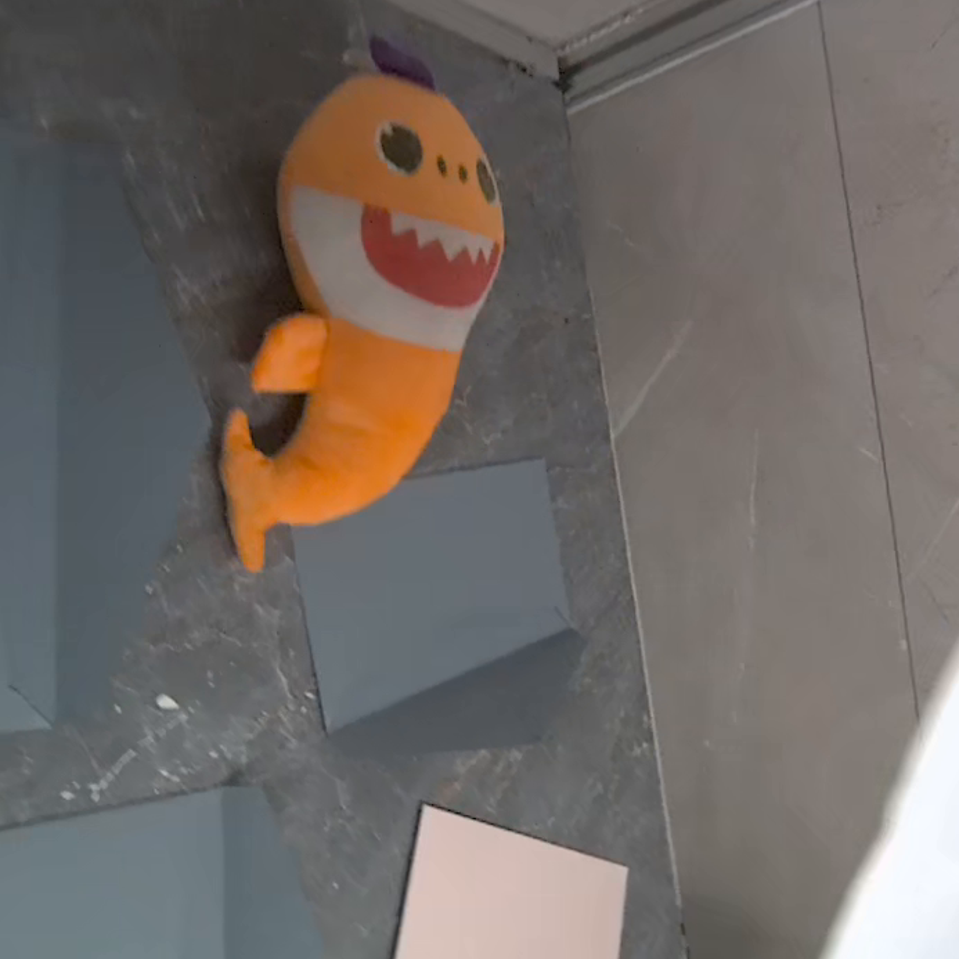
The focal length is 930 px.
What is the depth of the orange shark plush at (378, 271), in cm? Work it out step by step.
Real size ≈ 21.0 cm
Endpoints: (326, 520), (422, 65)
Size in the image = √((422 − 326)² + (520 − 65)²) = 465 px
Depth = focal length × real size ÷ size in the image = 930 × 21.0 ÷ 465 = 42.0 cm
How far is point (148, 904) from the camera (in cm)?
37.7
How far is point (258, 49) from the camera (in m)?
0.47
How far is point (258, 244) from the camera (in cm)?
45.8
